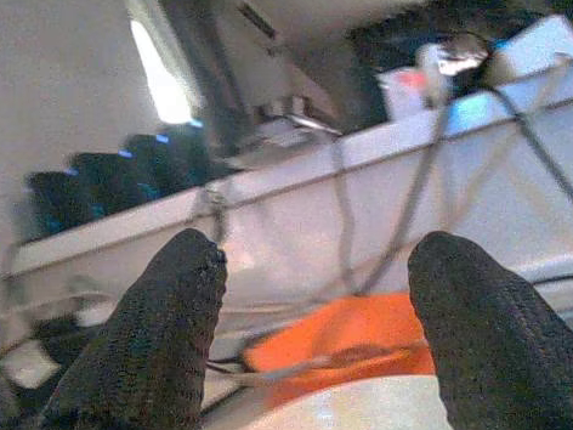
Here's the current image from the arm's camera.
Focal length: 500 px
### Is the orange bowl at (340,338) less than 20 centimeters out from the lens?
no

### What's the distance to the spot at (329,423) from the camera position? Give it in centimetres. Roughly is fine.
30 centimeters

### Depth estimate for the spot at (389,152), please. Give it in centimetres. Roughly is fine.
57 centimeters

### Which is farther away in this picture, the spot at (211,204) or the spot at (92,383)?
the spot at (211,204)

### Could you estimate how far the spot at (372,225) is from the camera? Give it in centimetres. Roughly is fine.
60 centimeters

### Measure how far the spot at (211,204) and the orange bowl at (340,338) are from each other. Give it in centimetres. Roughly is fine.
23 centimeters

